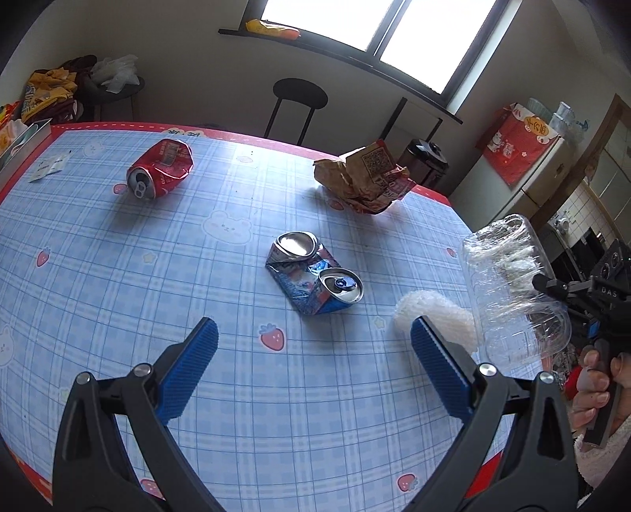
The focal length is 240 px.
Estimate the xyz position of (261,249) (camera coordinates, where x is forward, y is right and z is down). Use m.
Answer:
(0.293, -0.067, -0.004)

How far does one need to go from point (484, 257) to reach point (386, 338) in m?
0.15

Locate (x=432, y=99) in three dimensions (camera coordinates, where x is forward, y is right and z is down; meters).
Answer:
(1.269, 0.787, -1.042)

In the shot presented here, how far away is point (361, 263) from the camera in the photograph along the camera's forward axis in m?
0.34

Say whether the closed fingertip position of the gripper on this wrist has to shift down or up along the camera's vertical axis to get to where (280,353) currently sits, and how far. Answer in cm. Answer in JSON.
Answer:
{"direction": "down", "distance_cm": 6.4}

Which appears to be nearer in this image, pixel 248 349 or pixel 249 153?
pixel 248 349

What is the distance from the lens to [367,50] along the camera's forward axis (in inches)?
38.36

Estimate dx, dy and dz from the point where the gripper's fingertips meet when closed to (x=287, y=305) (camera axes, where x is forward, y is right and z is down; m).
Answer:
(0.129, -0.031, 0.022)

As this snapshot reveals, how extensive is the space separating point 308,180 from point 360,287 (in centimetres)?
23.2

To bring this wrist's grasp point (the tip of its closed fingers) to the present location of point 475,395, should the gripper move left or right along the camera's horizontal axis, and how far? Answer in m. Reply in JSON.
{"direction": "right", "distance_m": 0.051}

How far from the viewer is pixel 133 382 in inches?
2.07

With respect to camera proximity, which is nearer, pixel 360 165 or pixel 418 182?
pixel 360 165

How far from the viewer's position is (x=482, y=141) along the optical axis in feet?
4.49

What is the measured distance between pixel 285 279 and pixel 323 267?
2.08 inches

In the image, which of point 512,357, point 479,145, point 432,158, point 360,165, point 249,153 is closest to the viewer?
point 512,357

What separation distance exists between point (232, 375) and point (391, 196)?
0.30m

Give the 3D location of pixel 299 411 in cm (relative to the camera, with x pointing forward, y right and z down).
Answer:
(19.1, -1.5, 14.9)

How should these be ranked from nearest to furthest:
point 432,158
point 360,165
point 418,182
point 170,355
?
point 170,355
point 360,165
point 432,158
point 418,182

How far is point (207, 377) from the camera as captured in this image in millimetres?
182

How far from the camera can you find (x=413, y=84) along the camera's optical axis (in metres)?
1.17

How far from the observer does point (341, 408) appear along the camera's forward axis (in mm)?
205

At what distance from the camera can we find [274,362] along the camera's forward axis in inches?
8.47

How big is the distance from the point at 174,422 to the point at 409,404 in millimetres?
246

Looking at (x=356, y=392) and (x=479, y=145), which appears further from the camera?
(x=479, y=145)

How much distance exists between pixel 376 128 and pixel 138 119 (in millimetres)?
1327

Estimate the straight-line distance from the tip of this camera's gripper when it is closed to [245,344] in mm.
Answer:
122

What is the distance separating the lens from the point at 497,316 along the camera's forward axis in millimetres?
192
